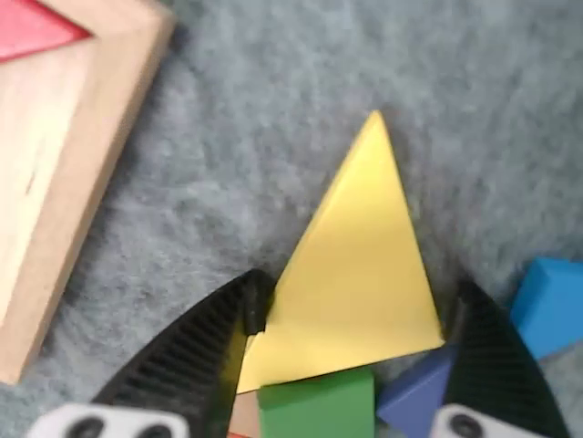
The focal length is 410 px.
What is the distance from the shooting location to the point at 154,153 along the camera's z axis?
0.100 metres

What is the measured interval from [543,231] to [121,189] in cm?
10.7

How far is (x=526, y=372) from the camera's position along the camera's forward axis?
0.278 ft

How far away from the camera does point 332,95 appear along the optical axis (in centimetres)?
9.2

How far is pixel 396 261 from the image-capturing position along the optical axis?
4.13 inches

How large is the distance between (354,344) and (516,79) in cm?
7.8

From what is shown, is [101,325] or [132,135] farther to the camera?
[101,325]

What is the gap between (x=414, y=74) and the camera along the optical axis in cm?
8.9

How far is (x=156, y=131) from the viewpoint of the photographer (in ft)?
0.318

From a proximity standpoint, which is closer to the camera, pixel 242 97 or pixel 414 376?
pixel 242 97

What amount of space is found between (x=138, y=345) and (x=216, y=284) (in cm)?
3.5

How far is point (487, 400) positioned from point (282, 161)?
6.5 cm

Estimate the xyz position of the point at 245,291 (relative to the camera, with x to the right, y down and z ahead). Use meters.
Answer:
(-0.011, 0.020, 0.107)

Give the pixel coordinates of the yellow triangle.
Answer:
[364,219]

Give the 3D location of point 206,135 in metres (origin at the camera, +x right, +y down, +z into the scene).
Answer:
(-0.019, -0.019, 0.097)

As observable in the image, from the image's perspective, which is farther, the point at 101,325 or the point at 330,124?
the point at 101,325

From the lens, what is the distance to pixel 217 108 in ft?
0.308

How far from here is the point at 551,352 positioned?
0.124 m
